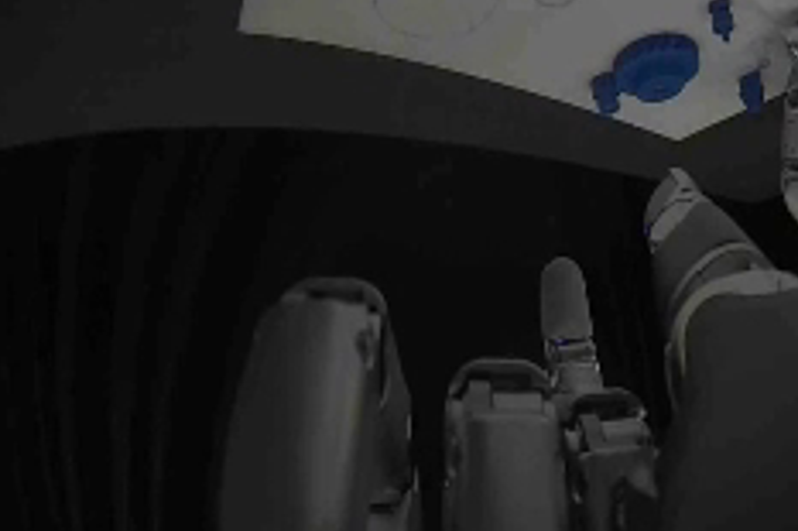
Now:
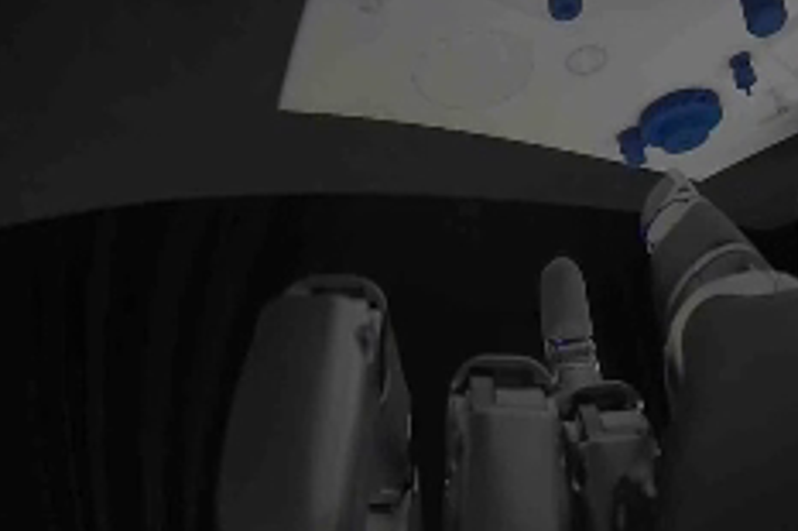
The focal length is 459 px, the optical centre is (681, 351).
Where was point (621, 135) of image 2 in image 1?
[594, 80]
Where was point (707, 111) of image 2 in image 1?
[683, 58]
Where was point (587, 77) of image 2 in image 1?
[557, 11]
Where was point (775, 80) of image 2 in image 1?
[756, 30]
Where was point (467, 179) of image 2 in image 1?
[434, 120]
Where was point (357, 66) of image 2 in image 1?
out of view
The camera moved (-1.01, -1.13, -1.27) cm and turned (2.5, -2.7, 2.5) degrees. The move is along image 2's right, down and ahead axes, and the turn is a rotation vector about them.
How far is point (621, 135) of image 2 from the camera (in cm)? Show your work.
In image 1: (594, 80)
Lens distortion: too large to triangulate
Depth by eye ≈ 33.2 cm
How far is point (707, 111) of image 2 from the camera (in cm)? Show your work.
In image 1: (683, 58)
Lens distortion: too large to triangulate
Depth by eye ≈ 30.8 cm
